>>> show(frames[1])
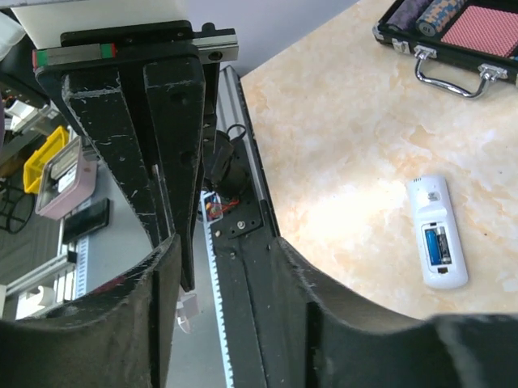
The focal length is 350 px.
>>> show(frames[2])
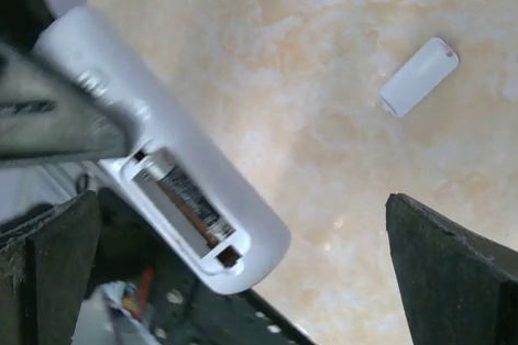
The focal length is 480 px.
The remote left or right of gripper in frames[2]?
left

